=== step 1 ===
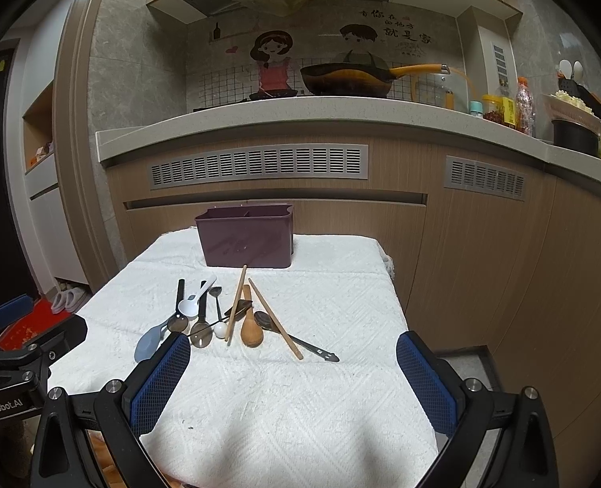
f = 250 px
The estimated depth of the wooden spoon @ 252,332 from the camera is 30.3cm.
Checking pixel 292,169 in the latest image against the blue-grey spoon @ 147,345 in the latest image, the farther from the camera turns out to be pixel 292,169 in the latest image.
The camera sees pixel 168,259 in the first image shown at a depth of 51.5cm.
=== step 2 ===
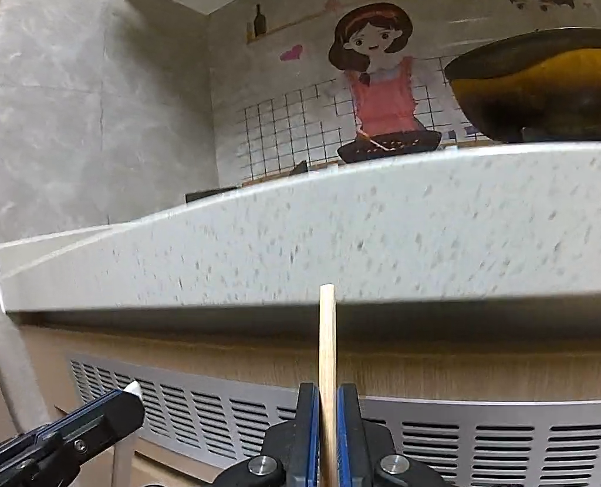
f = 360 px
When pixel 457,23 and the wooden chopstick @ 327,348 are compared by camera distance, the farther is pixel 457,23.
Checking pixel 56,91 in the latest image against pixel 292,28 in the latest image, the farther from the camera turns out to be pixel 292,28 in the latest image.
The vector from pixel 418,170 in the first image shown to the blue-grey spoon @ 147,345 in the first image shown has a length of 62.0cm.
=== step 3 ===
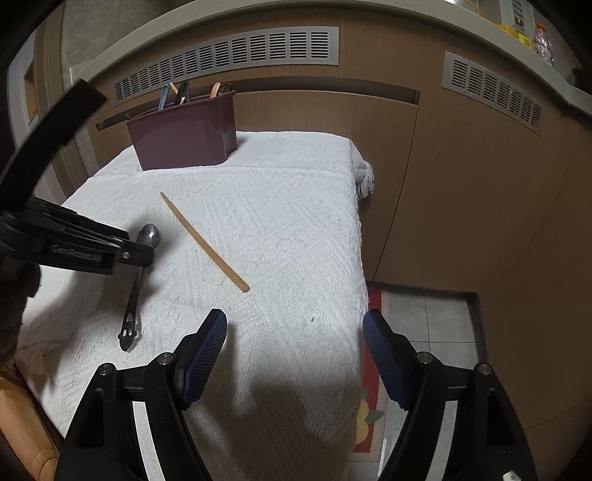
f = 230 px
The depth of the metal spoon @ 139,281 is 16.2cm.
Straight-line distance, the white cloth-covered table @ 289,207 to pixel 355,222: 6.7cm.
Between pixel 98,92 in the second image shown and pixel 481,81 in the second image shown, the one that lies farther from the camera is pixel 98,92 in the second image shown.
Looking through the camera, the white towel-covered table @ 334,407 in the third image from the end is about 20.6cm away.
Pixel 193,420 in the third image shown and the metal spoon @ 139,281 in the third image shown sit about 12.5cm from each other.
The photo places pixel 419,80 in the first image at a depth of 82.6cm.
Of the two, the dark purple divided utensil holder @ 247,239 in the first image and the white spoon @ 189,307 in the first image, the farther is the dark purple divided utensil holder.
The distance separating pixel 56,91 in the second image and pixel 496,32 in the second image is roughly 86.3cm.
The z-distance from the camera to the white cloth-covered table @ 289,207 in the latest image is 22.6cm.
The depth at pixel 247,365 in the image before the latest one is 20.5cm.
